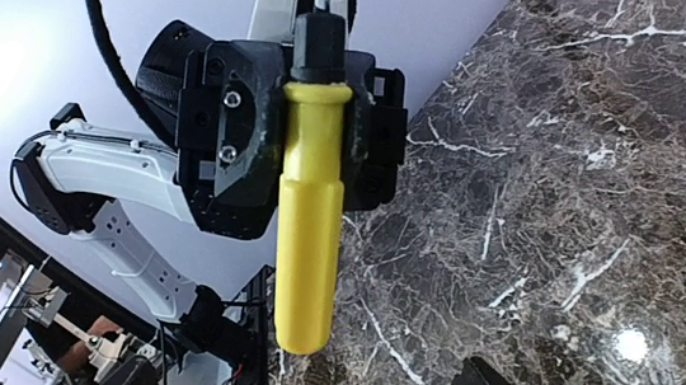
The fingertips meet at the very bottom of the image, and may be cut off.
What distance along the pointing axis separates the jaws from the screwdriver @ column 306, row 226? Reply in plain English. The screwdriver @ column 306, row 226 is 3.4 cm ahead.
What's the left-right and up-down distance between where the gripper is pointing and the screwdriver @ column 306, row 226? Reply in plain English. You'd go 0.0 cm left and 2.3 cm up.
